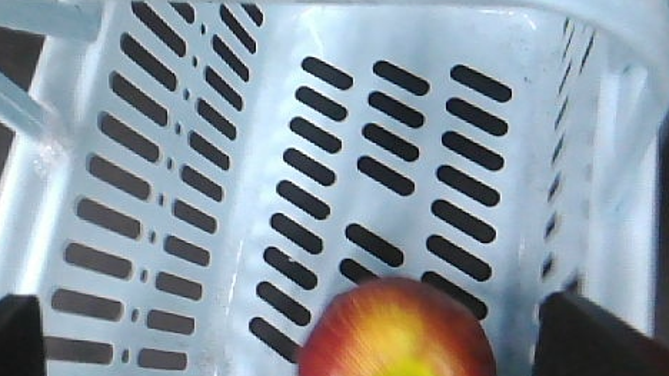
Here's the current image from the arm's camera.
The z-distance from the camera to the basket is 38.1 centimeters.
With respect to the fingers, the basket is located on the right.
